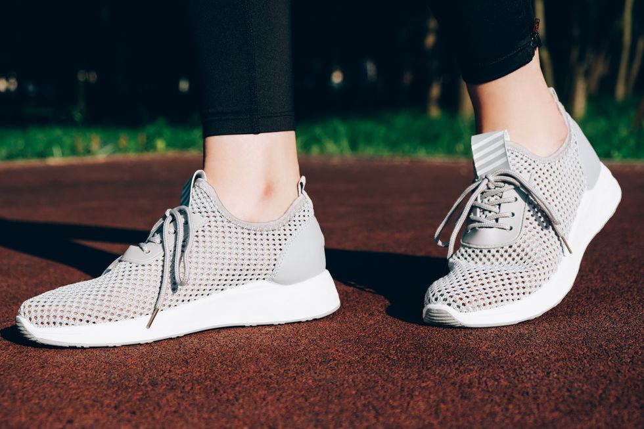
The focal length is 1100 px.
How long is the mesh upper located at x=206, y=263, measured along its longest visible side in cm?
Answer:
around 24.2 centimetres
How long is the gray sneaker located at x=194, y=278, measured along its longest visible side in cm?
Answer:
around 25.8 centimetres
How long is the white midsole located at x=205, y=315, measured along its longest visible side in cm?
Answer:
around 25.3 centimetres
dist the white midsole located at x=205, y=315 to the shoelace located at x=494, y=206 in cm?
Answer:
around 26.0 centimetres
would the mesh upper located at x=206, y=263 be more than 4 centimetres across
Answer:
yes
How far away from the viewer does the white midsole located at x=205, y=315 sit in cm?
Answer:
around 89.0 centimetres
